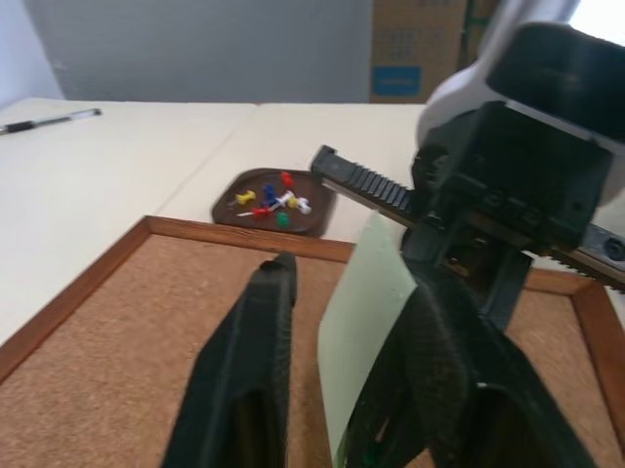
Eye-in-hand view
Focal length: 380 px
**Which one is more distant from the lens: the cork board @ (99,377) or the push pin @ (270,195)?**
the push pin

